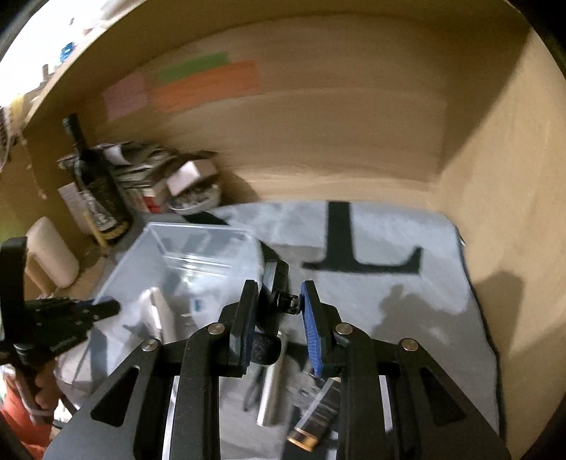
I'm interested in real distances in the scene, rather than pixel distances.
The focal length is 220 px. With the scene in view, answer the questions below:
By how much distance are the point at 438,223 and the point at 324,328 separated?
0.985ft

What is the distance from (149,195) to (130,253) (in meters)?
0.159

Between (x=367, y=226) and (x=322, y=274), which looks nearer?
(x=322, y=274)

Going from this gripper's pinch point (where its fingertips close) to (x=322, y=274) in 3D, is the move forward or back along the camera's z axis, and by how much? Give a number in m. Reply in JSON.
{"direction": "forward", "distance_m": 0.141}

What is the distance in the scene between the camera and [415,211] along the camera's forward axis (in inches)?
12.03

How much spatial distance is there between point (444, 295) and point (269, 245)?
0.255 metres

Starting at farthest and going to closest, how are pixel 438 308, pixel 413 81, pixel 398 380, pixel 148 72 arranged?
pixel 148 72
pixel 413 81
pixel 438 308
pixel 398 380

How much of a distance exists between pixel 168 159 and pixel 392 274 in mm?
419

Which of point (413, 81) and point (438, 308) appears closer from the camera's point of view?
point (438, 308)

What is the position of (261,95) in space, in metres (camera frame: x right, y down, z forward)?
(-0.025, -0.228, 0.307)

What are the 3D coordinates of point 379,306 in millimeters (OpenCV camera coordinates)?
(118, 82, 222)

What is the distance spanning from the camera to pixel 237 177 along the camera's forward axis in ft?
1.375

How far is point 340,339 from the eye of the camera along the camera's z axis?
0.074 metres

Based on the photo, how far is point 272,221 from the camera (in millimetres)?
354

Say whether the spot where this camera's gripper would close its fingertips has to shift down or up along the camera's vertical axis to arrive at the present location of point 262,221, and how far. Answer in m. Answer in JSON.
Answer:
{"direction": "up", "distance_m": 0.058}

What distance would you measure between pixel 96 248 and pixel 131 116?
318 millimetres

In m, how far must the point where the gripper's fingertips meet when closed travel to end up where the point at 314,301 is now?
0.035

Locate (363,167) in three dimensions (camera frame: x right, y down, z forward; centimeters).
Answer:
(15.4, -11.9, 35.5)

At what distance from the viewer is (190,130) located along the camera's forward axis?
36.7 cm

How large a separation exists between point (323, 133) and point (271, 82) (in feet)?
0.401

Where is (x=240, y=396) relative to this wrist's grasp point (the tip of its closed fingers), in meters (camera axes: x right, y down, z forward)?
(-0.036, 0.119, 0.037)

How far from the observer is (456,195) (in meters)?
0.254

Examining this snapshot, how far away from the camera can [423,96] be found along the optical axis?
23.8cm

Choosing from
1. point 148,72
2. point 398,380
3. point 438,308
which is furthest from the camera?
point 148,72

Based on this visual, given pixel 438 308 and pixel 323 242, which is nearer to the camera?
pixel 438 308

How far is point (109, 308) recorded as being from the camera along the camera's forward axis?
0.181 m

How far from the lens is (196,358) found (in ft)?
0.199
